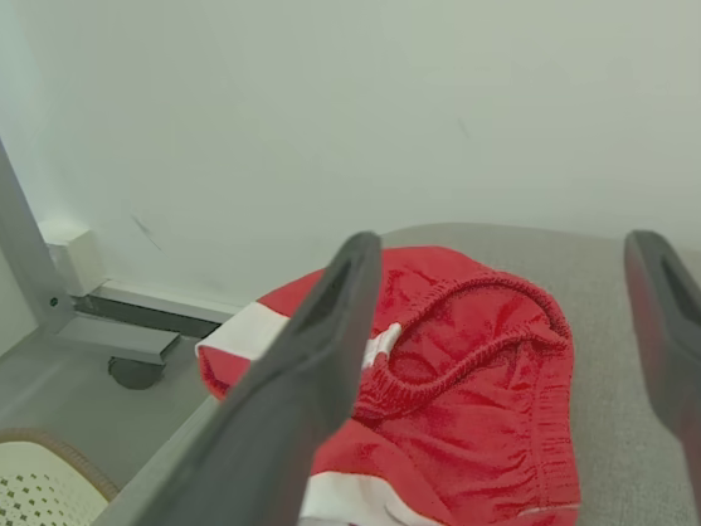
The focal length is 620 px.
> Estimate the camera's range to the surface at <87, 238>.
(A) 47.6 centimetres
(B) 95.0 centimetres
B
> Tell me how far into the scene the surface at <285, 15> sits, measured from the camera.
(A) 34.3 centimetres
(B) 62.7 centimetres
B
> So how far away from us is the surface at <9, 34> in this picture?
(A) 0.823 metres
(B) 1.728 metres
A
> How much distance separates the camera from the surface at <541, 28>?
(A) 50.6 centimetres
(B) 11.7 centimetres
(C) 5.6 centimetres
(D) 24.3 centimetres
A
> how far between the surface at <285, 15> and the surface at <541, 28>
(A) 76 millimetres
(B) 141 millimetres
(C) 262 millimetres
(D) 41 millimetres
C
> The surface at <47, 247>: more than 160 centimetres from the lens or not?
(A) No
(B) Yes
A
